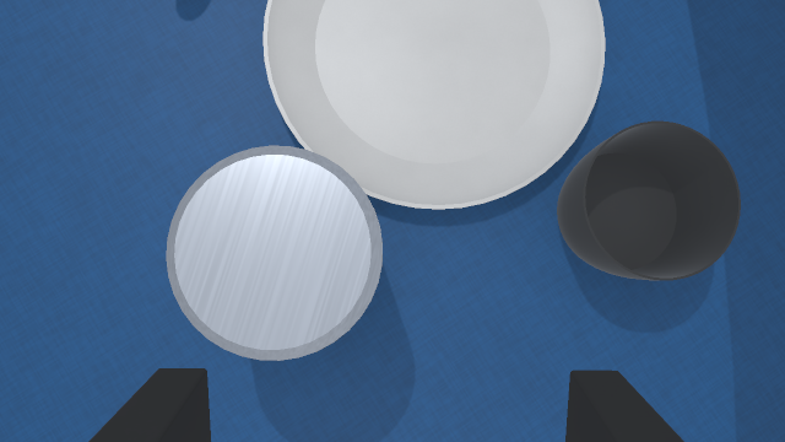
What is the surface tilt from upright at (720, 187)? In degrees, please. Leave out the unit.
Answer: 1
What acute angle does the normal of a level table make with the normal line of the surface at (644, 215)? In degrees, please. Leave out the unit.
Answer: 0
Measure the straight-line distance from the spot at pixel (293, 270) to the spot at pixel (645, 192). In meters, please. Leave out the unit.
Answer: 0.21
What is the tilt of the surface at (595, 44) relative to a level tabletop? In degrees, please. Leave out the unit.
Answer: 35
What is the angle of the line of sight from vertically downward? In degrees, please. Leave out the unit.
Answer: 6
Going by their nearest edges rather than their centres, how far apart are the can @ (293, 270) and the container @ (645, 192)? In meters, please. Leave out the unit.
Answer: 0.09
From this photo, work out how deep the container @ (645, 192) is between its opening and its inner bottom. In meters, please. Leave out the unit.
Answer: 0.05
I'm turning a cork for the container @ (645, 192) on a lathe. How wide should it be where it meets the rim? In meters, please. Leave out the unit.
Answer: 0.07
